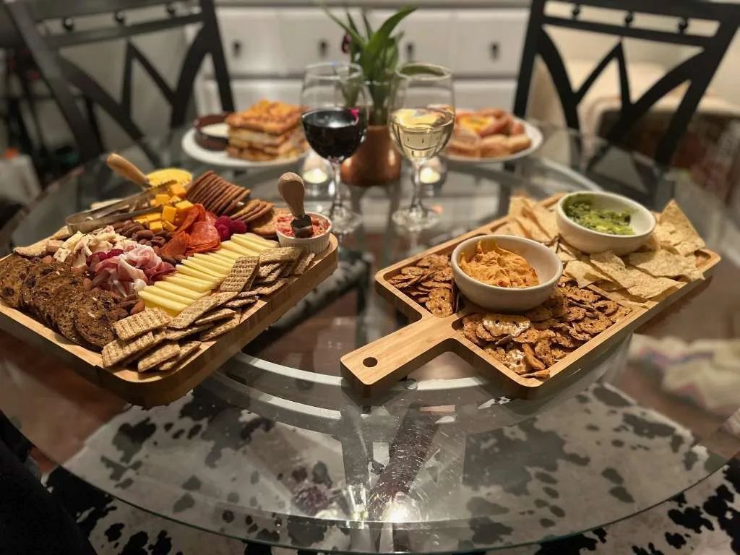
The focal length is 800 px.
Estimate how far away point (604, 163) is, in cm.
124.9
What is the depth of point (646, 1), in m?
1.344
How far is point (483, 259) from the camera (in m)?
0.875
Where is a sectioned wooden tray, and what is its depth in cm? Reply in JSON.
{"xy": [451, 337], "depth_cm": 80.1}
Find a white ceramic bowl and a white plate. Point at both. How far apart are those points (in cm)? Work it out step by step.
White ceramic bowl: at (509, 295), depth ≈ 80.4 cm
White plate: at (225, 157), depth ≈ 116.3 cm
Offset in the image plane ≈ 39.8 cm
Depth offset = 116.3 − 80.4 = 35.9 cm
Straight-line distance = √(offset in the image plane² + depth offset²) = √(39.8² + 35.9²) = 53.6 cm
